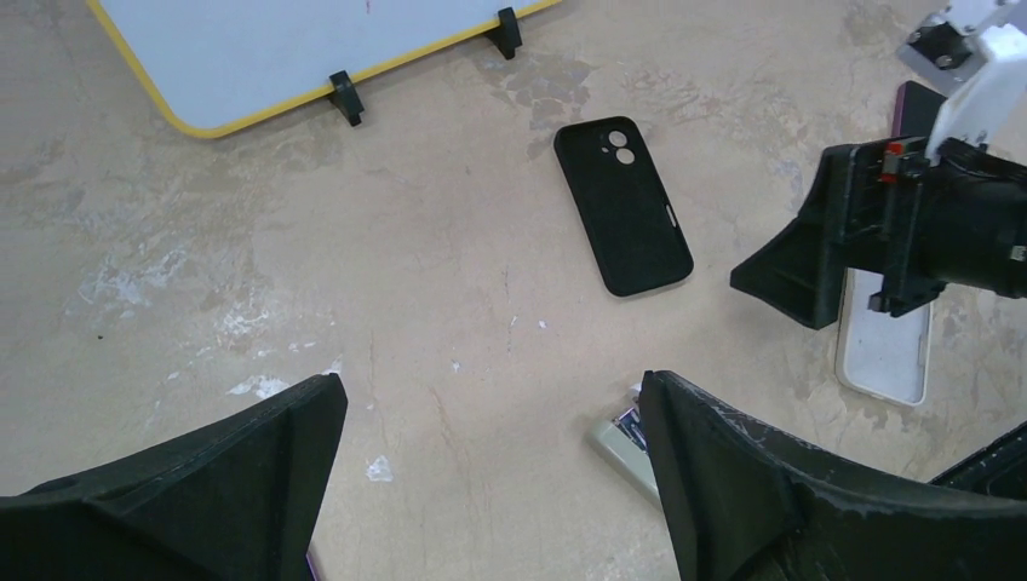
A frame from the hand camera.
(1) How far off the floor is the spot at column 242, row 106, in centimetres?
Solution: 3.2
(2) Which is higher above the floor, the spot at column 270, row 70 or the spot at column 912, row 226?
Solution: spot at column 912, row 226
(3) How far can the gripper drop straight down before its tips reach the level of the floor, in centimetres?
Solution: 22.1
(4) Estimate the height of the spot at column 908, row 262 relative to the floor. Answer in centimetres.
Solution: 15.7
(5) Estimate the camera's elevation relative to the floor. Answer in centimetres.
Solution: 36.9
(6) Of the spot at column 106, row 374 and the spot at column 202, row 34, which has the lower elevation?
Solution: spot at column 106, row 374
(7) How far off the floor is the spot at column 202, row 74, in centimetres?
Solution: 5.3
